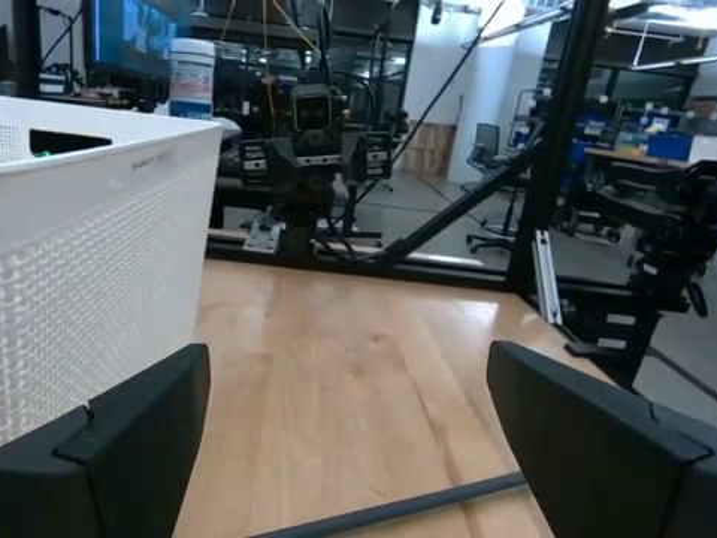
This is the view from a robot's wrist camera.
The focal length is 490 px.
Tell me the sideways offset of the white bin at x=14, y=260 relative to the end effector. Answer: 0.093 m to the left
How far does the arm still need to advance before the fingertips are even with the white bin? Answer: 0.034 m
